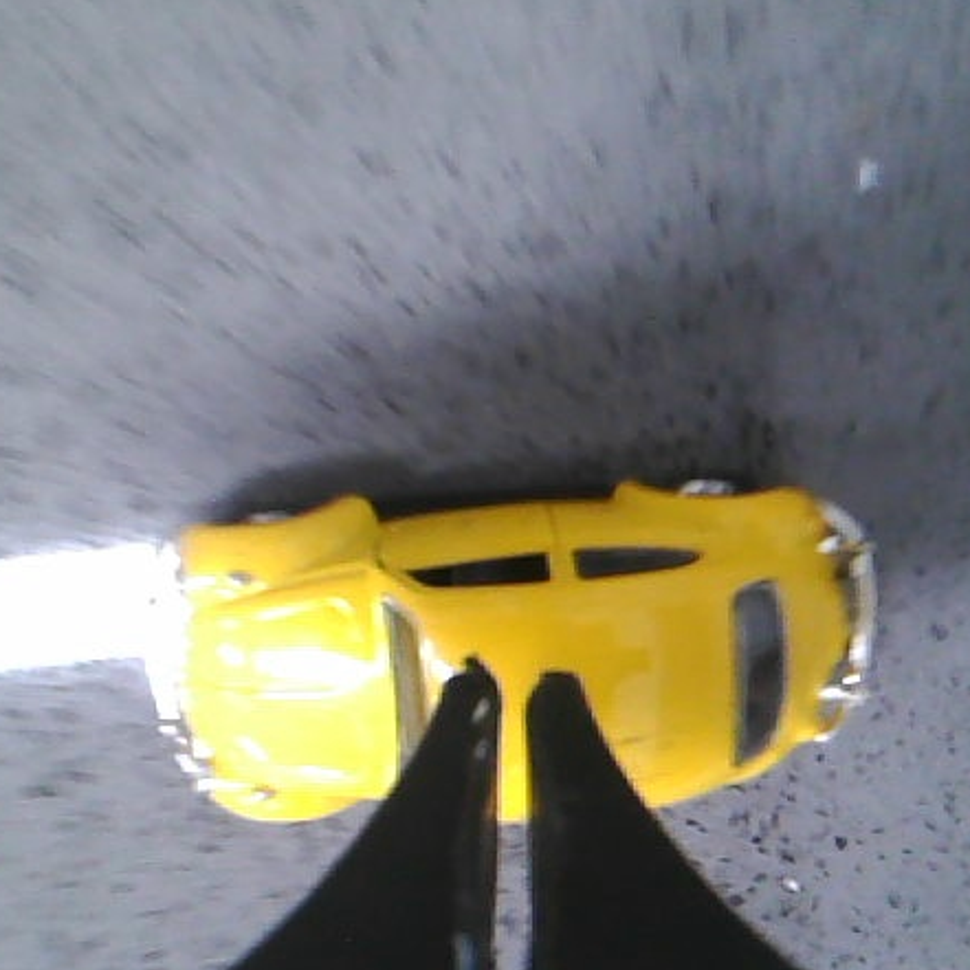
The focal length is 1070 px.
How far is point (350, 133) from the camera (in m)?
0.181
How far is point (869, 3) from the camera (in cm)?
18.0
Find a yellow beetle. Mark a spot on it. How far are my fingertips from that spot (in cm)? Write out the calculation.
Where the fingertips would meet: pixel (511, 753), depth ≈ 11.7 cm
Yellow beetle: pixel (704, 605), depth ≈ 15.9 cm
Forward = object depth − fingertip depth = 15.9 − 11.7 = 4.2 cm
Right of the fingertips ≈ 2.9 cm
Down from the fingertips ≈ -1.0 cm
Straight-line distance = √(forward² + right² + down²) = √(4.2² + 2.9² + (-1.0)²) = 5.2 cm
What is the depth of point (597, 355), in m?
0.189
